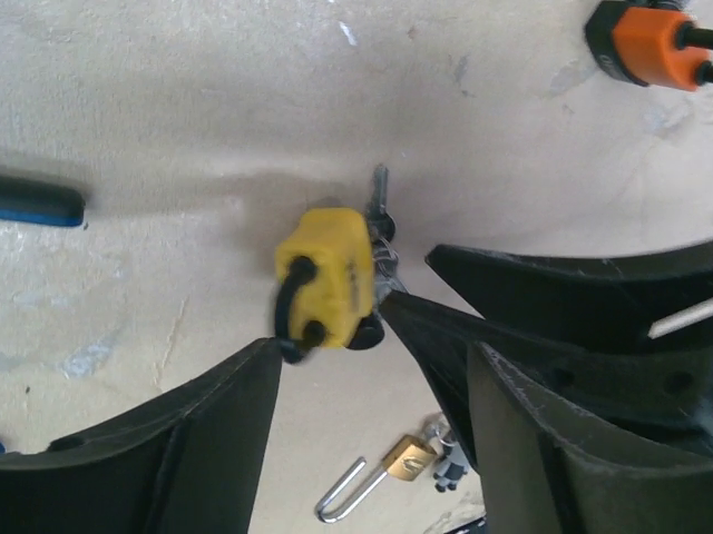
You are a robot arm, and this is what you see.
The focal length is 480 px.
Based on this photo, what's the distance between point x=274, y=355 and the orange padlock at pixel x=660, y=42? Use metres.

0.194 m

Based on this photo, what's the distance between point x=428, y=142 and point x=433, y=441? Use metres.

0.209 m

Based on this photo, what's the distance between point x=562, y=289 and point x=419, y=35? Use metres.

0.113 m

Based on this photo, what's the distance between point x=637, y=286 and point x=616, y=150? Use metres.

0.136 m

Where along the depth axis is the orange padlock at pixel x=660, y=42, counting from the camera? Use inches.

7.3 in

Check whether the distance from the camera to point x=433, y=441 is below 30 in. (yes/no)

yes

